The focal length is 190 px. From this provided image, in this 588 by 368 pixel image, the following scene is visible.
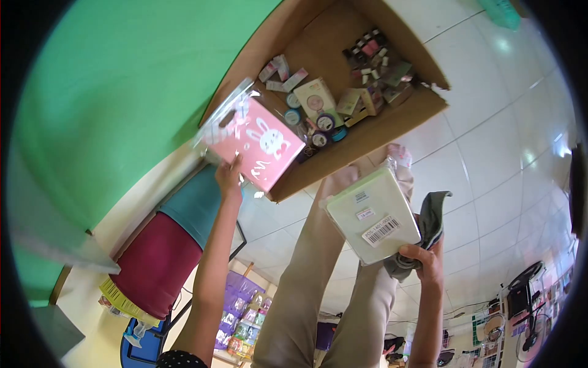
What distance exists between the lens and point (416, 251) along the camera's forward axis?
0.202 m

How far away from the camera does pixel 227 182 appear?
373 mm

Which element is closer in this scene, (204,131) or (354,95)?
(204,131)

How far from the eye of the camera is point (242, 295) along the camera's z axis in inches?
50.64

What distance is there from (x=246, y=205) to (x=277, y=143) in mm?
785

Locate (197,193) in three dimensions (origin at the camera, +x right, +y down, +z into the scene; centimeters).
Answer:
(-42.1, 1.3, 73.5)

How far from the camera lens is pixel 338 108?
1.557 feet

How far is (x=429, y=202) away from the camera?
221 mm

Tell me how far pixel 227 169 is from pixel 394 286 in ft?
1.443

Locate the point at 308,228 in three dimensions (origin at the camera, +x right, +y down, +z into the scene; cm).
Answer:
(3.2, 9.1, 45.2)

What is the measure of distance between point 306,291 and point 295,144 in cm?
33.0

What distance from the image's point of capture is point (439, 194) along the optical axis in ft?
0.638

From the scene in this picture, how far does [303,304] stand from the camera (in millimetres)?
338

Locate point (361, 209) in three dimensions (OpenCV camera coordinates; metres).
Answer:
(0.079, 0.023, 0.216)

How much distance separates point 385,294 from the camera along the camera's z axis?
303 mm

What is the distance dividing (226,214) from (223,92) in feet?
1.013

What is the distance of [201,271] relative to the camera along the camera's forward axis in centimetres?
27.4

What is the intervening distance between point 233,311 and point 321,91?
5.047ft

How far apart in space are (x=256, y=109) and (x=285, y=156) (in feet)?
0.425
